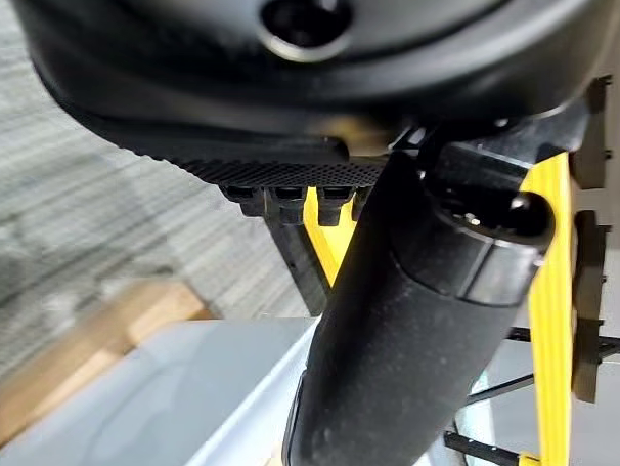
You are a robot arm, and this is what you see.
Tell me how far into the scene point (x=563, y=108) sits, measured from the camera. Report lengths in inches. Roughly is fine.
2 in
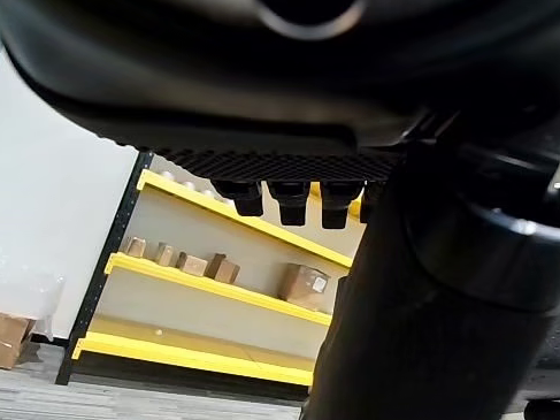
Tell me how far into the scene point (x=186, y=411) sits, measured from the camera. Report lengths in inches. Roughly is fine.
53 in
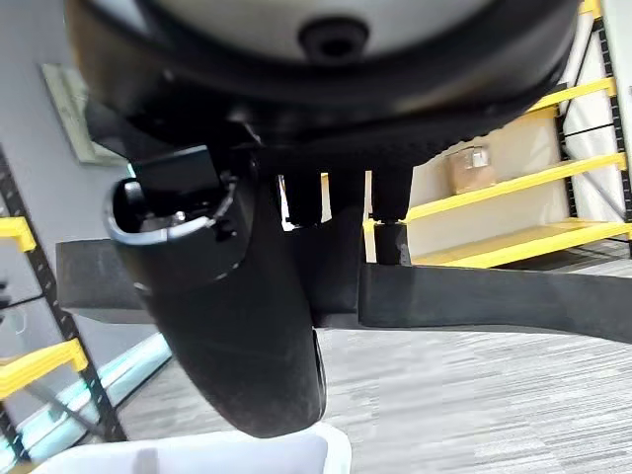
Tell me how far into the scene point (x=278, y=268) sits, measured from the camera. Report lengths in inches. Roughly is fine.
3 in
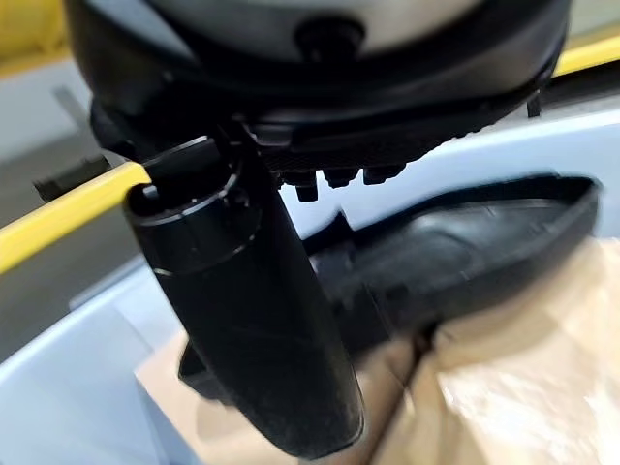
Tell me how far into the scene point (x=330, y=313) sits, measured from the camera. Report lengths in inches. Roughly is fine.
3 in
